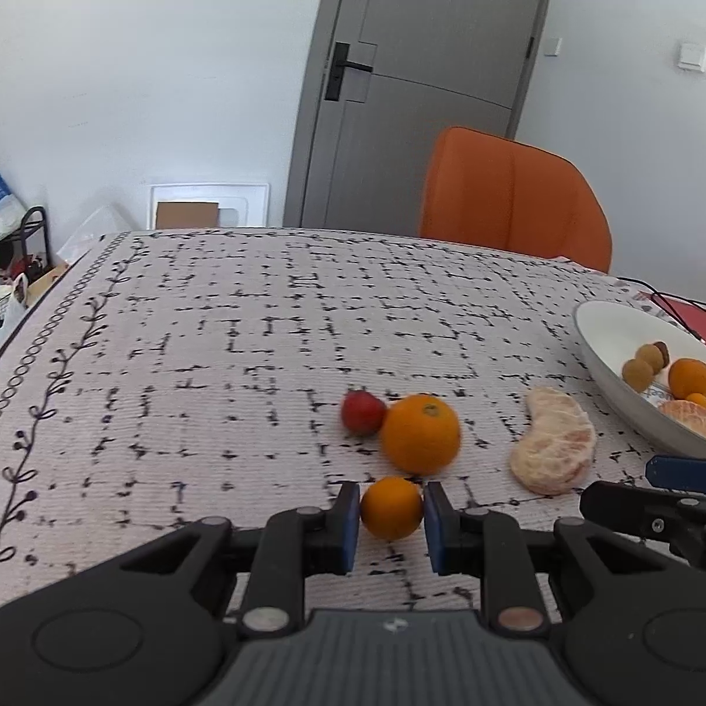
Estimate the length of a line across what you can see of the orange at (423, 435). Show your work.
Real span ≈ 3.7 cm
Endpoints: (385, 419), (458, 450)
Apparent span = √((458 − 385)² + (450 − 419)²) = 79 px
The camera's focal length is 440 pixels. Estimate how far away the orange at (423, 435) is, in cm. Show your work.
Distance from the camera = focal length × real span ÷ apparent span = 440 × 3.7 ÷ 79 = 20.6 cm
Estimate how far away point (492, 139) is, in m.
0.75
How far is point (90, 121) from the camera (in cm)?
106.5
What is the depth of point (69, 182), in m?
1.17
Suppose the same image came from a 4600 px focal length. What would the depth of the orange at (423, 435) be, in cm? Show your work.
Distance from the camera = focal length × real span ÷ apparent span = 4600 × 3.7 ÷ 79 = 215.4 cm
